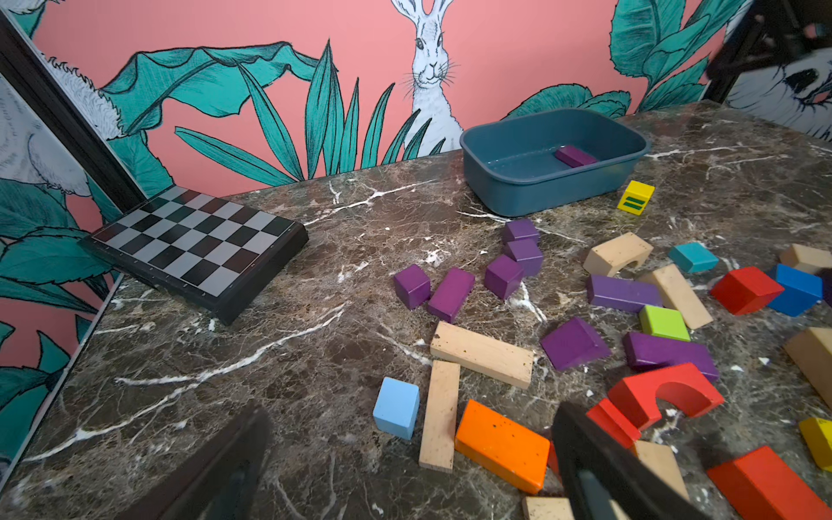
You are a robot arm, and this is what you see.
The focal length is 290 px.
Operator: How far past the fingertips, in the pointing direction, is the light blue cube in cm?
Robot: I'd say 8.5 cm.
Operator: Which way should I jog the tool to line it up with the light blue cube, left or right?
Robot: I'm going with left.
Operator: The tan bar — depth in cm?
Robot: Estimated at 23.1 cm.
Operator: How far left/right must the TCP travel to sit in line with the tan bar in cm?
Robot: From here, 2.6 cm to the right.
